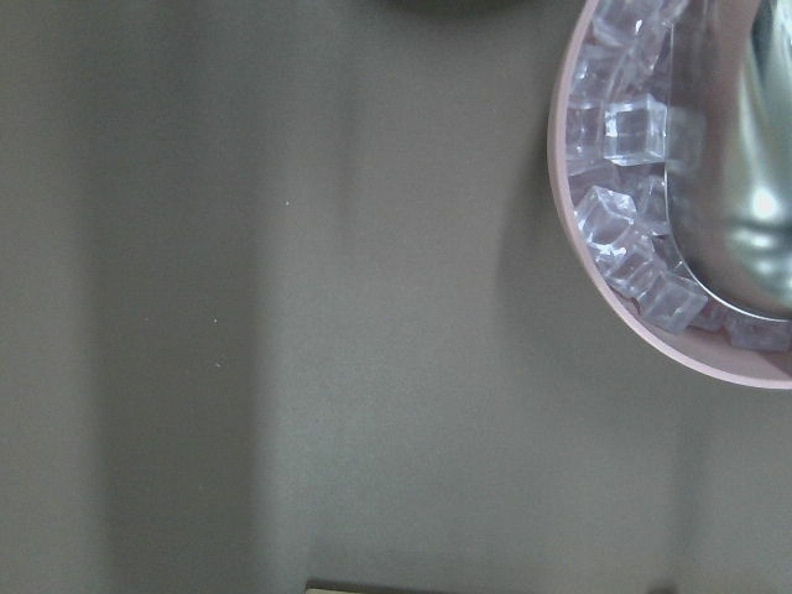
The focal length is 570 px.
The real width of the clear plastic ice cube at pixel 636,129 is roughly 24 mm.
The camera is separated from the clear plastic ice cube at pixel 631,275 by 240 mm.
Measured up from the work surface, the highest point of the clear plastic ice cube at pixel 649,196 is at 71 mm.
